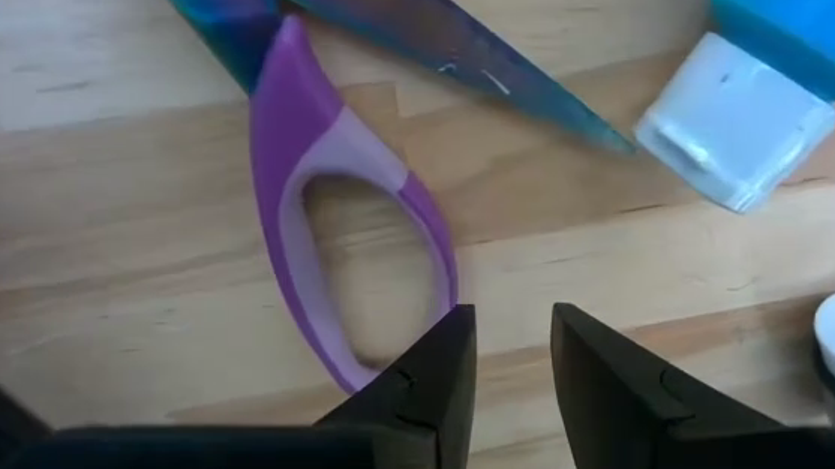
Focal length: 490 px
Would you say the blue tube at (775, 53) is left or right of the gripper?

Right.

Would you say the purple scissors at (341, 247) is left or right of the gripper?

Left.

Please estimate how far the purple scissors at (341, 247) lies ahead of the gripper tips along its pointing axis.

1.0 centimetres.

